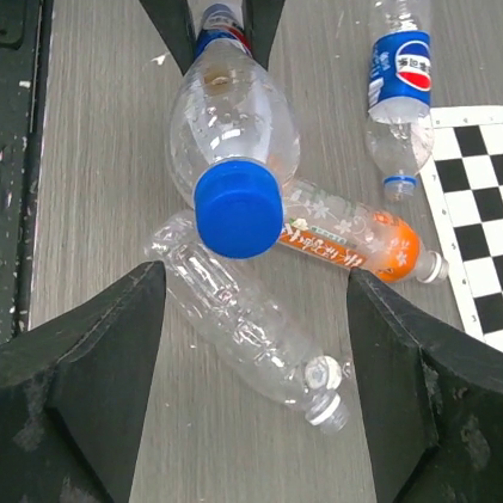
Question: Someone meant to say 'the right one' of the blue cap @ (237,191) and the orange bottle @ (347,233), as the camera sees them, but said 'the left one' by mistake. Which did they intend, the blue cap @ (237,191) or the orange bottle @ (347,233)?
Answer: the orange bottle

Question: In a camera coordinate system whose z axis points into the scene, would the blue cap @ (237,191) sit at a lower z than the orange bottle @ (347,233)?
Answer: yes

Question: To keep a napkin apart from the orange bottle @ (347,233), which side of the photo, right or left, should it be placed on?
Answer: left

